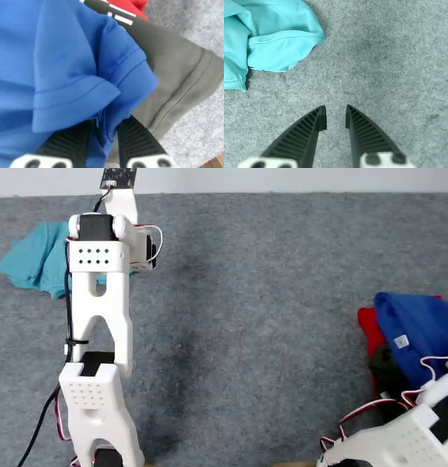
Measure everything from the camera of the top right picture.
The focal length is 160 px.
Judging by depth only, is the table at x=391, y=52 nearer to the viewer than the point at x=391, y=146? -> No
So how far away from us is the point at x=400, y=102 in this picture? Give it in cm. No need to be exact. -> 24 cm
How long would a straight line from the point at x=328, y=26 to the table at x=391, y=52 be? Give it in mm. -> 101 mm
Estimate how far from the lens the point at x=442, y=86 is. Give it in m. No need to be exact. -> 0.24 m
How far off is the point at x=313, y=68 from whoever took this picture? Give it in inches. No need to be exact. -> 9 in
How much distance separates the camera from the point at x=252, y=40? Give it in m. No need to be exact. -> 0.19 m
